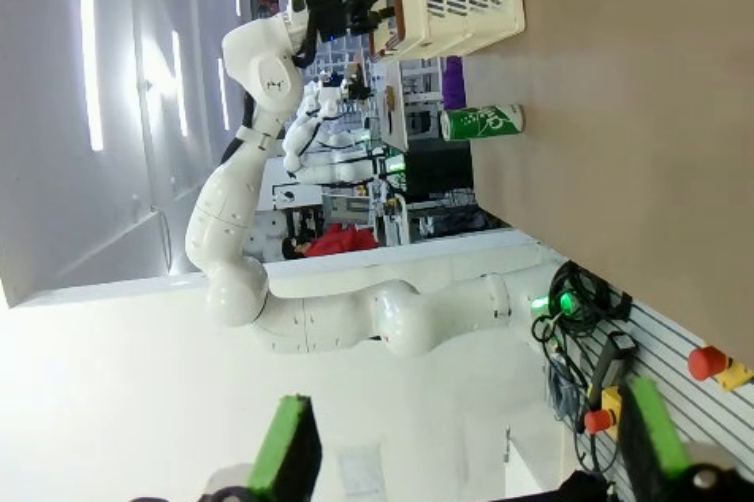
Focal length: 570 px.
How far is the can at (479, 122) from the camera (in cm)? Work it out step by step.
True span ~ 13.9 cm
Opposite edges: (441, 126), (523, 118)
Span in the image = sqrt((523 - 441)**2 + (126 - 118)**2) = 82 px
Depth = focal length * true span / span in the image = 570 * 13.9 / 82 = 96.6 cm
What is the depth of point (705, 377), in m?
0.564
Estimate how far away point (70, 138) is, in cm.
265.7
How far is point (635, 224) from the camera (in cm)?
64.0
